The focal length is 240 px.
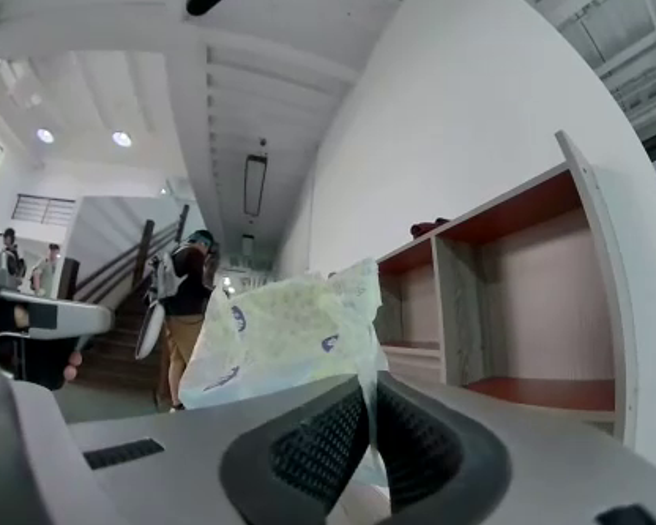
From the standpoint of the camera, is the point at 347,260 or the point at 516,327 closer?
the point at 516,327

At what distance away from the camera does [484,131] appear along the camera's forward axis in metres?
0.464

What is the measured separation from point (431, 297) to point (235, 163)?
9.742 feet

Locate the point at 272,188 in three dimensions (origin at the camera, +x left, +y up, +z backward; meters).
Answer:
(0.806, 1.036, -3.287)

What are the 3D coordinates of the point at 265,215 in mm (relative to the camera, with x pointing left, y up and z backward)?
(1053, 783, -3954)

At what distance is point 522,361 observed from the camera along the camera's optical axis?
326 mm

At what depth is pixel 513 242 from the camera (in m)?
0.373

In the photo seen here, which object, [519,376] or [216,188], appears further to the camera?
[216,188]

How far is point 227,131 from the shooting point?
2349 millimetres

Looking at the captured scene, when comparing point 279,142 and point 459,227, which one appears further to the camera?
point 279,142

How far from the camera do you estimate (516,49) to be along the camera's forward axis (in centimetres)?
35.0

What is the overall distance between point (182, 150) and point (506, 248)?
3.207m

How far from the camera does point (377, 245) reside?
0.944 m

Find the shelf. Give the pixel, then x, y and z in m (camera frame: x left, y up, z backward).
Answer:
(525, 308), at (-0.352, -0.088, -0.336)

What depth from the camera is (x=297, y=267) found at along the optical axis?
2.609 meters

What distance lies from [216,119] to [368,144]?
6.224ft

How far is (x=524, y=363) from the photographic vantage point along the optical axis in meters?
0.323

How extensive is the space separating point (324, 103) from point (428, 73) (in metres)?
1.557

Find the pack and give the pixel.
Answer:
(286, 330)
